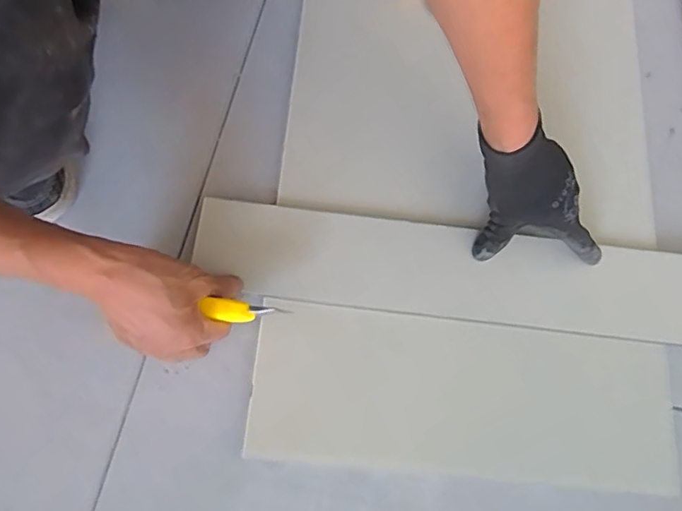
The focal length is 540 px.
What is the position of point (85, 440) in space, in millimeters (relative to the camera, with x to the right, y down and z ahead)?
(-217, 157, 459)

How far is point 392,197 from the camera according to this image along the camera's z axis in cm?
54.1

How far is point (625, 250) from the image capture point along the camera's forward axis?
0.519 metres

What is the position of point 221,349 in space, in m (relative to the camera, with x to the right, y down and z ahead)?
(-0.108, 0.085, 0.488)

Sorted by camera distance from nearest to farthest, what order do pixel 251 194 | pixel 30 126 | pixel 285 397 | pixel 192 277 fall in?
pixel 30 126 < pixel 192 277 < pixel 285 397 < pixel 251 194

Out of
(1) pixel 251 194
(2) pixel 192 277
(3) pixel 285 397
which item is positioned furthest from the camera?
(1) pixel 251 194

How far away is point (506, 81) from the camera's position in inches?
14.24

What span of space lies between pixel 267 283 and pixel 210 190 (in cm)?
11.0

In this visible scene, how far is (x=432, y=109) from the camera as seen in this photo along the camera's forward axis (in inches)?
22.72

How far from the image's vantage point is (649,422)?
1.563 feet

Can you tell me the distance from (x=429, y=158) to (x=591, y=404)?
27.9 cm

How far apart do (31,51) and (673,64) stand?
640mm

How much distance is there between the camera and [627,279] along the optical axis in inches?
20.10

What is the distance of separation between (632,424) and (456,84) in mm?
374

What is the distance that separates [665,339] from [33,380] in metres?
0.570

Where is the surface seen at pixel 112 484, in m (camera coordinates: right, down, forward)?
(-0.189, 0.190, 0.448)

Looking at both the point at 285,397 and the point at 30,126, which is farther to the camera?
the point at 285,397

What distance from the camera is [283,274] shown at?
508 mm

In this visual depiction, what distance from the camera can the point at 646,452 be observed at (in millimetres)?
469

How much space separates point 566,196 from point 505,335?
0.139m

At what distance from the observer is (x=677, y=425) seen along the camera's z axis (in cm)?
47.6

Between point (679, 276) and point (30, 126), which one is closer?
point (30, 126)

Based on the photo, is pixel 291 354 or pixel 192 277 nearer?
pixel 192 277
